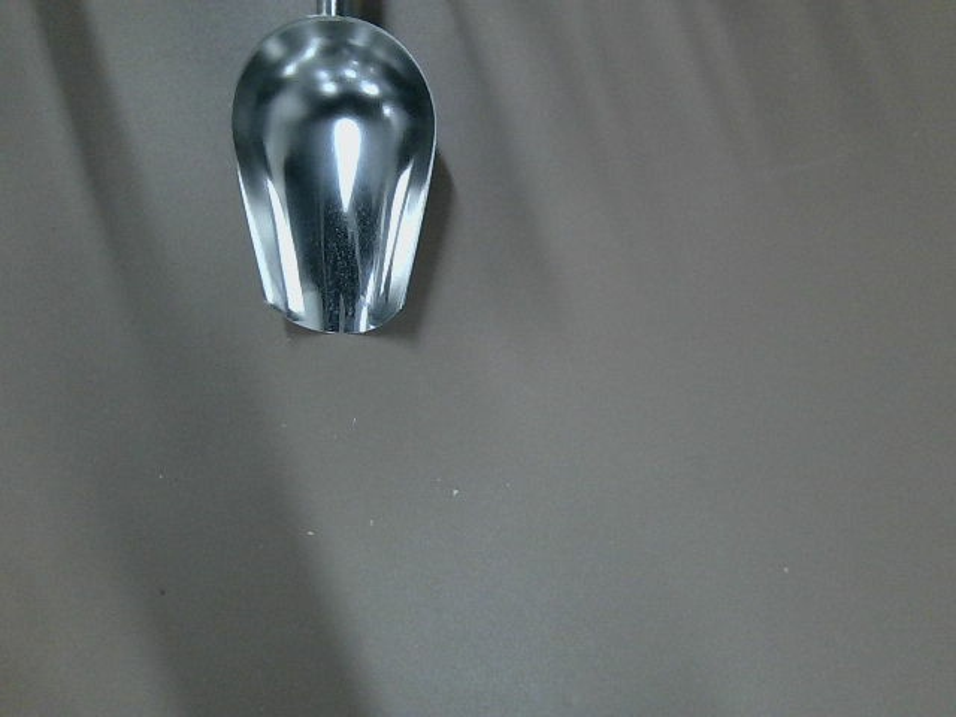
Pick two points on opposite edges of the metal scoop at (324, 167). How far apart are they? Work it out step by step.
True size: about 9.1 cm
Opposite edges: (238, 167), (432, 167)
Size in the image = 432 - 238 = 194 px
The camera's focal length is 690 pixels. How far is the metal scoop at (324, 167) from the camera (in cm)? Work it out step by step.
Depth = focal length * true size / size in the image = 690 * 9.1 / 194 = 32.4 cm
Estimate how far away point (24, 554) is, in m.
0.345
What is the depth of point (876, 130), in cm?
38.1
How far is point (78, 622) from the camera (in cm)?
34.6
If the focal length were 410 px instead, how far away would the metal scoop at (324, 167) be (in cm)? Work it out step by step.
Depth = focal length * true size / size in the image = 410 * 9.1 / 194 = 19.2 cm
